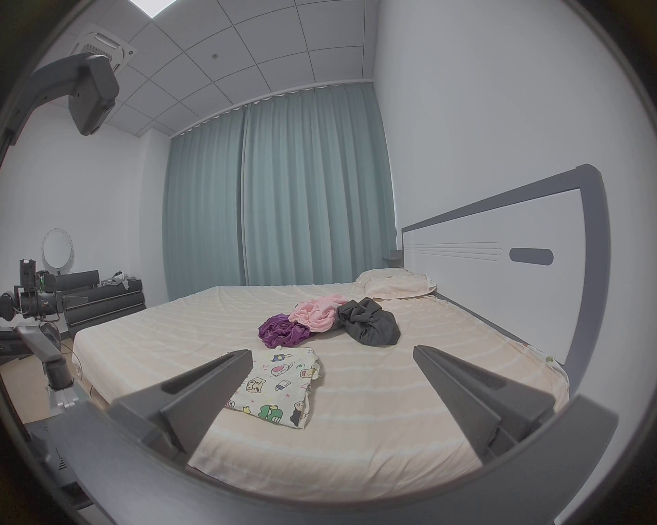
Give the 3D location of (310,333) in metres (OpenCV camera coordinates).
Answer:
(-0.065, 0.259, 0.631)

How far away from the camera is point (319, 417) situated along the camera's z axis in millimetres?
274

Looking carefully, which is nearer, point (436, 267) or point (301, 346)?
point (301, 346)

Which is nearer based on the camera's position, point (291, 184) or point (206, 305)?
point (206, 305)

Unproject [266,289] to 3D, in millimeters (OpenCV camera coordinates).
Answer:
(-556, 235, 1546)

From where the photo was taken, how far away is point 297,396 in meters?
0.307

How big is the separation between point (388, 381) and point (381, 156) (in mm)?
2063

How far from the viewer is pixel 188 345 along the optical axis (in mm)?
527

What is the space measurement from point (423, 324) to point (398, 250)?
119.4 cm

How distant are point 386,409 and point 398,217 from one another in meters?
1.681

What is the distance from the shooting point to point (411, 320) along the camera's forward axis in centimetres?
67.2

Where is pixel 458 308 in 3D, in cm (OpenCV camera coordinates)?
(58.8, 20.4, 67.8)

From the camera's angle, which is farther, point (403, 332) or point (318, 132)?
point (318, 132)

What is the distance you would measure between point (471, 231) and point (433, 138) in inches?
23.35

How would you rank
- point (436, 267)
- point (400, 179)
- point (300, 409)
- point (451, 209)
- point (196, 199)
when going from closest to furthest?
1. point (300, 409)
2. point (451, 209)
3. point (436, 267)
4. point (400, 179)
5. point (196, 199)

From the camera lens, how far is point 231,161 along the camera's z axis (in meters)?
1.927

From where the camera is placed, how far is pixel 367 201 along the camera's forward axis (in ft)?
5.940

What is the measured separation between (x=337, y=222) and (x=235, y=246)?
123.5 centimetres

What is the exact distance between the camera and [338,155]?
1.785m

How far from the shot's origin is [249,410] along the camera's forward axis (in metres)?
0.275

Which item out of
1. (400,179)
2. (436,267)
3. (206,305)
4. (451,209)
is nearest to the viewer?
(451,209)

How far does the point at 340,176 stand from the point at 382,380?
187.7 centimetres

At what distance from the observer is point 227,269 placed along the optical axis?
6.614 ft
